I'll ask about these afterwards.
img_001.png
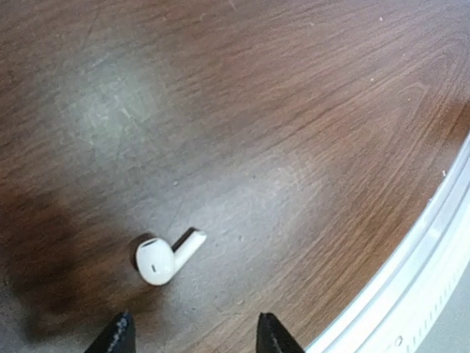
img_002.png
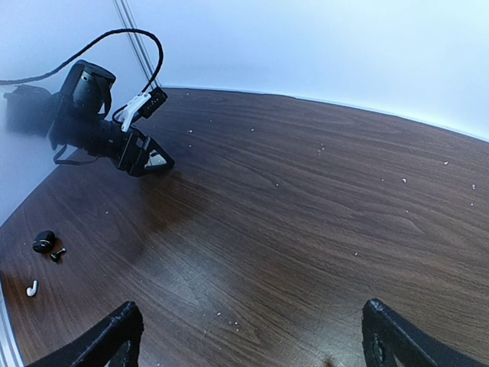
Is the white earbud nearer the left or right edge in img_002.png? left
